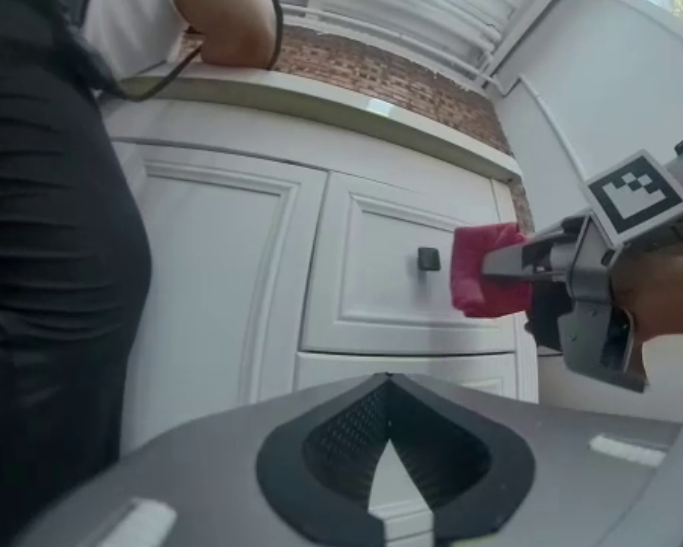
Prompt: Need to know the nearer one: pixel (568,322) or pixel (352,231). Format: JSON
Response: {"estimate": "pixel (568,322)"}

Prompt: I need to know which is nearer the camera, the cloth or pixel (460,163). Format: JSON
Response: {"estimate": "cloth"}

